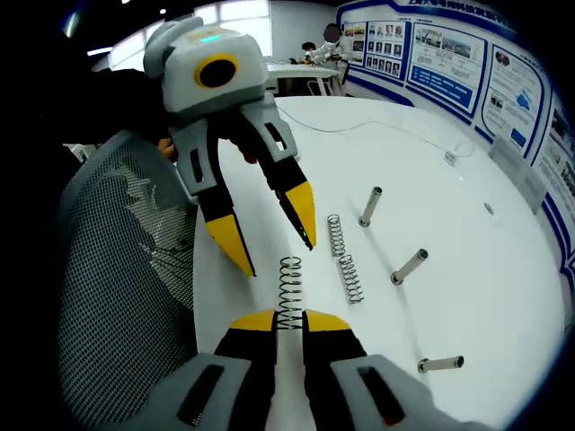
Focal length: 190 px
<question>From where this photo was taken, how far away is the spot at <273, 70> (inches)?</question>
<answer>60.6 inches</answer>
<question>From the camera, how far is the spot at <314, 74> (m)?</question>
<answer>1.619 metres</answer>
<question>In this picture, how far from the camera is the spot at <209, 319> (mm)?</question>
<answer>161 millimetres</answer>
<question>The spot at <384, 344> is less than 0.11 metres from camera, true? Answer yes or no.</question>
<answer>no</answer>
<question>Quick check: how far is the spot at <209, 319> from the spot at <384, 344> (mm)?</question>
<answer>177 millimetres</answer>
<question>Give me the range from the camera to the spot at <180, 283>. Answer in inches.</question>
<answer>7.5 inches</answer>
